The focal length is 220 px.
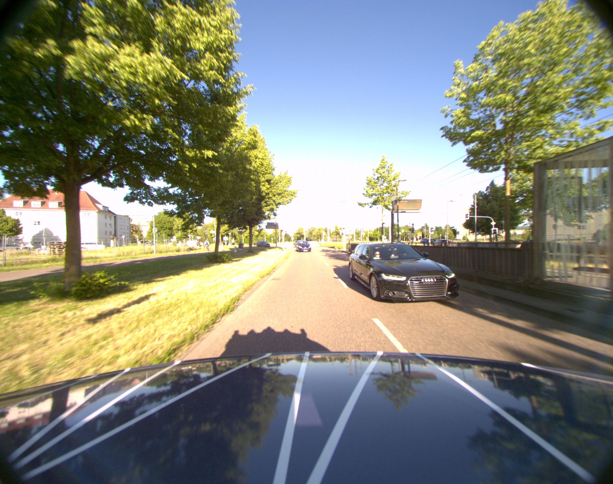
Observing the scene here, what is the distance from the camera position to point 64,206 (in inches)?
235

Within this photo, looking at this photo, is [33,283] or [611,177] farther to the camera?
[33,283]

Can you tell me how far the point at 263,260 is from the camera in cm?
1698

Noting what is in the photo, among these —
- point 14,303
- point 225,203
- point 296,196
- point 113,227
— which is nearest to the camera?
point 14,303

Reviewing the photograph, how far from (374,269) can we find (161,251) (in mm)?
27749

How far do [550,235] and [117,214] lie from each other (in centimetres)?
10514

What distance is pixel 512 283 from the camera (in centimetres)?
552

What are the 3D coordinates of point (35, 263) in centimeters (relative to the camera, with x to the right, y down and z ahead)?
(-1749, 124, 1381)

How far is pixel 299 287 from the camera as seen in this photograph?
793cm

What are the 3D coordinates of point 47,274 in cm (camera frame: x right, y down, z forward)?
(-1367, 159, 1131)

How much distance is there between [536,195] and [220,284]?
30.3 feet

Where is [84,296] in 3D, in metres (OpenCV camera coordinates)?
(-6.27, 1.45, 6.04)

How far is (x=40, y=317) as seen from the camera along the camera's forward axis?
497 cm

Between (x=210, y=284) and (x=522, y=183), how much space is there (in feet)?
73.4

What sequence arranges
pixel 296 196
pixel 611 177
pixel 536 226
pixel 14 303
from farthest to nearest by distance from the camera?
1. pixel 296 196
2. pixel 14 303
3. pixel 536 226
4. pixel 611 177

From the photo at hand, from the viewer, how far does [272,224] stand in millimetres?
38219

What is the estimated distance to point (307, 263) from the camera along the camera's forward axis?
15785 mm

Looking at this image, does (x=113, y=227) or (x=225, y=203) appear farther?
(x=113, y=227)

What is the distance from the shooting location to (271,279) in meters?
9.85

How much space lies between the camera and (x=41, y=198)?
24.9ft

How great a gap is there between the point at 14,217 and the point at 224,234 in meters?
48.9

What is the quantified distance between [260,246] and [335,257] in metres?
27.4

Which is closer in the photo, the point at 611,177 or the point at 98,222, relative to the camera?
the point at 611,177
